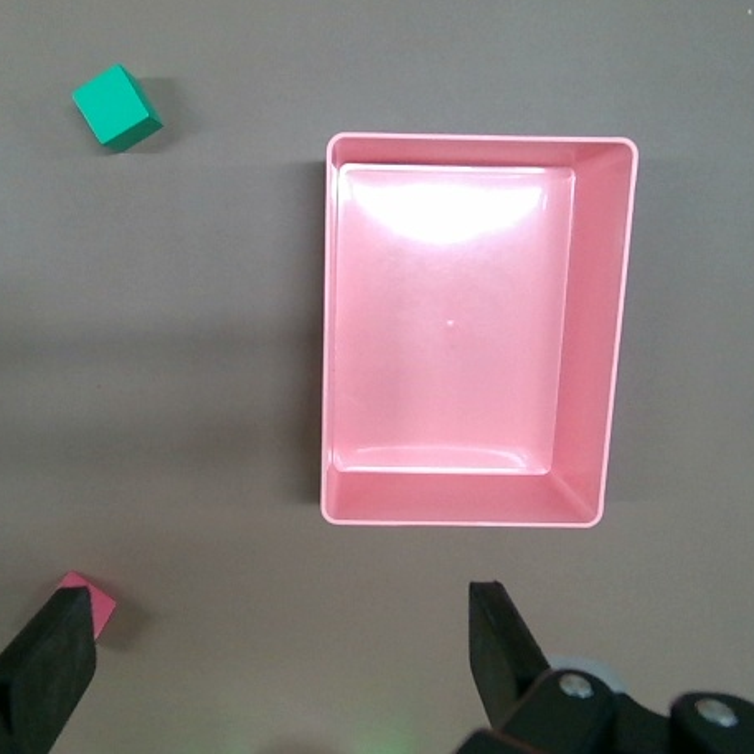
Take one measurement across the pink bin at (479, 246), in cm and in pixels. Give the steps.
Actual size ~ 32.4 cm
Edges: (475, 524), (482, 138)
Apparent size = sqrt((482 - 475)**2 + (524 - 138)**2) = 386 px
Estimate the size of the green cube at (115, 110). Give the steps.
Actual size ~ 5.5 cm
Edges: (89, 126), (144, 93)
Apparent size = sqrt((144 - 89)**2 + (126 - 93)**2) = 64 px
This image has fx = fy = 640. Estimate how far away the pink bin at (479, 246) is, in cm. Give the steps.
Depth = focal length * actual size / apparent size = 640 * 32.4 / 386 = 53.7 cm
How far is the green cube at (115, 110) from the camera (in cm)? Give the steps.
Depth = focal length * actual size / apparent size = 640 * 5.5 / 64 = 55.0 cm
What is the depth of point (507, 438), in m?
0.633
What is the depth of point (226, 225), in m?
0.597
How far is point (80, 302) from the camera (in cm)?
61.3
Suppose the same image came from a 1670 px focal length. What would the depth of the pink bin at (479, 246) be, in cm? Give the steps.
Depth = focal length * actual size / apparent size = 1670 * 32.4 / 386 = 140.2 cm
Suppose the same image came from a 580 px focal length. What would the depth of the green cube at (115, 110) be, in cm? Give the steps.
Depth = focal length * actual size / apparent size = 580 * 5.5 / 64 = 49.8 cm
